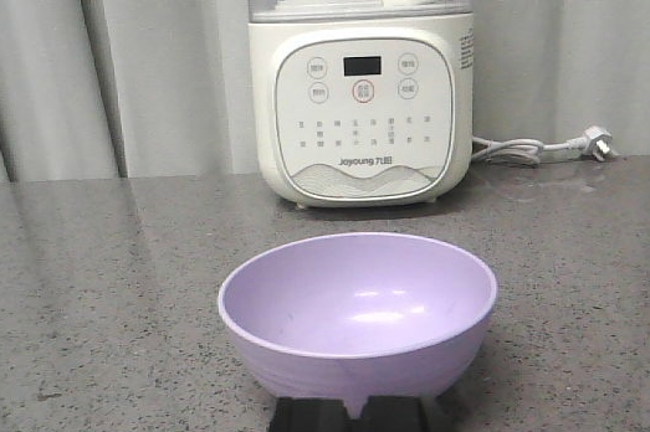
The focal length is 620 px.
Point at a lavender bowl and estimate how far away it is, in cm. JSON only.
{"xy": [349, 317], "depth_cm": 34.8}
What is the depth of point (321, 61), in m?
0.496
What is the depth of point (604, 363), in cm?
33.4
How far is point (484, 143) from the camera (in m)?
0.703
